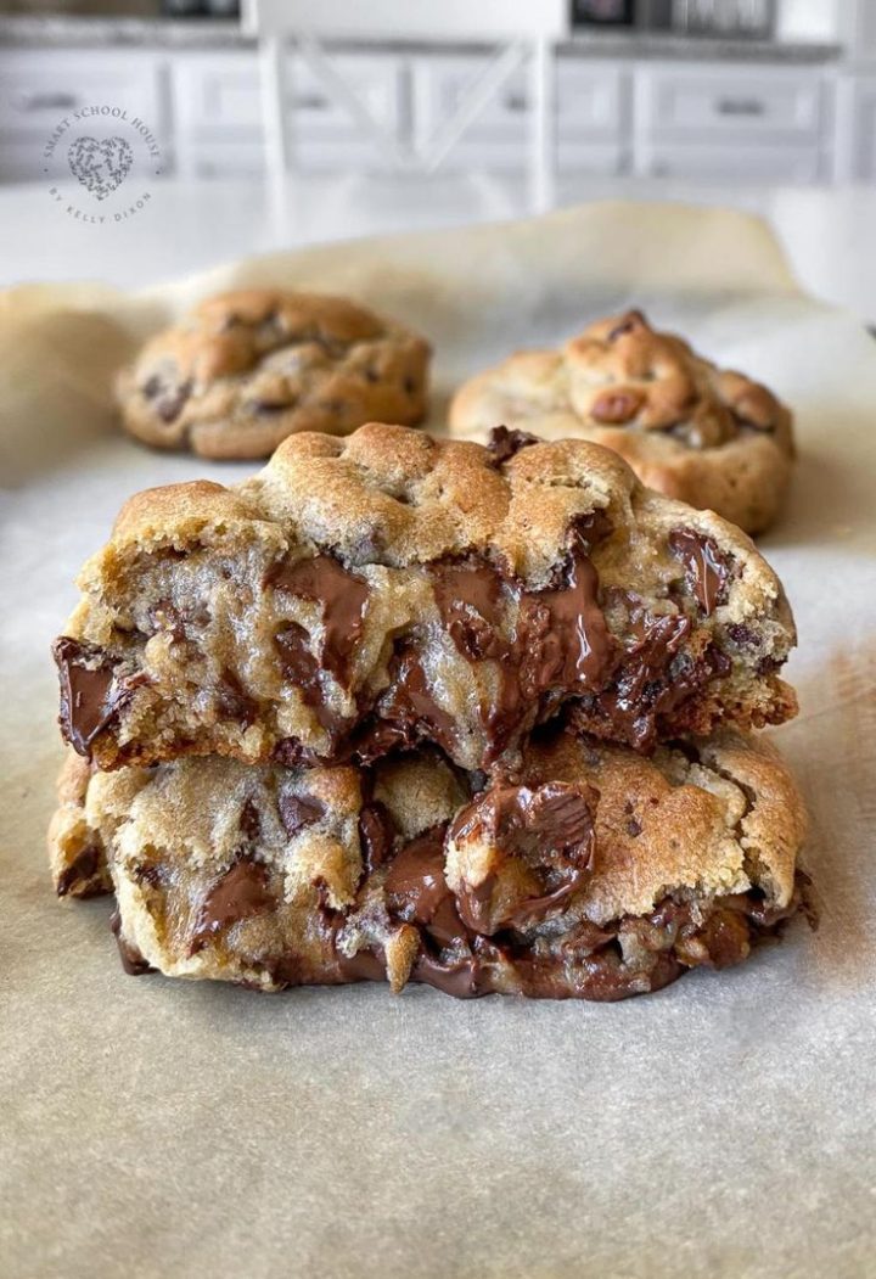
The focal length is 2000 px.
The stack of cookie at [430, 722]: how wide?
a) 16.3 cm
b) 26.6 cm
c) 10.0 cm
c)
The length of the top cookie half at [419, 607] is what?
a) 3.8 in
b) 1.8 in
a)
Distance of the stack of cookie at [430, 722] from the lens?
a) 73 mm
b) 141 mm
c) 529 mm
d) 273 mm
d)
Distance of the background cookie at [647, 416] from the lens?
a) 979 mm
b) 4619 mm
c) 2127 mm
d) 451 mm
d)
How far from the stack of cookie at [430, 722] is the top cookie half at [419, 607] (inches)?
0.6 in.
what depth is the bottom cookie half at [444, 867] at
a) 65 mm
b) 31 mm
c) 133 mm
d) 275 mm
d)
